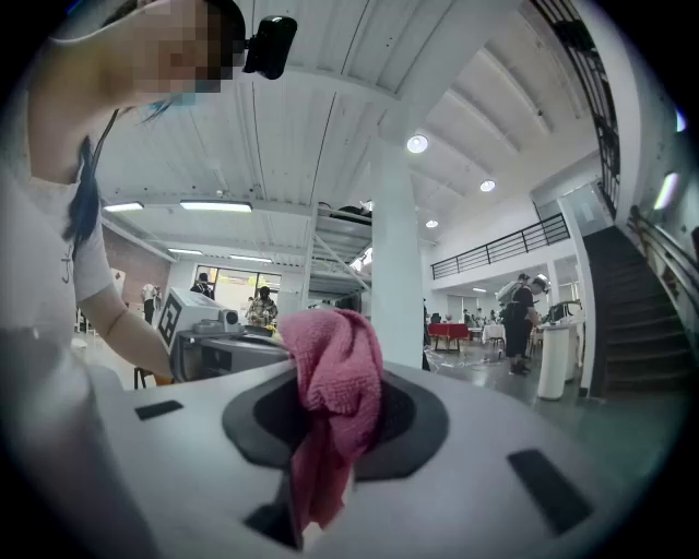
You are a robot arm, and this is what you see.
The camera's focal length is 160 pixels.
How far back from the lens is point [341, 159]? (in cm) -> 166.8 centimetres
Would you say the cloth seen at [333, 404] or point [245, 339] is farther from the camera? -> Point [245, 339]
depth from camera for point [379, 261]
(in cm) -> 103.5 centimetres
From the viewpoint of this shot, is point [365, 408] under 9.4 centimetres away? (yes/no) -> Yes
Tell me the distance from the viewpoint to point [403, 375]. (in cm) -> 7.6 centimetres
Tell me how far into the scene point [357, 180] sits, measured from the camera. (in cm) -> 191.9 centimetres
